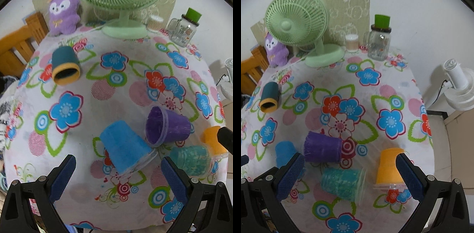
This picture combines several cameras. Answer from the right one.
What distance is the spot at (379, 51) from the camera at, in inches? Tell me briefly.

13.7 inches.

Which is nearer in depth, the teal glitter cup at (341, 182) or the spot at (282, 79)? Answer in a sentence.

The teal glitter cup at (341, 182) is in front.

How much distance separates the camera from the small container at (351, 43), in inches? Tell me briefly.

15.0 inches or so.

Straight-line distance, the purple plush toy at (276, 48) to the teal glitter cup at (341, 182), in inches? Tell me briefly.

22.2 inches

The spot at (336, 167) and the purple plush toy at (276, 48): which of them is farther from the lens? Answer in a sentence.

The purple plush toy at (276, 48) lies farther out.

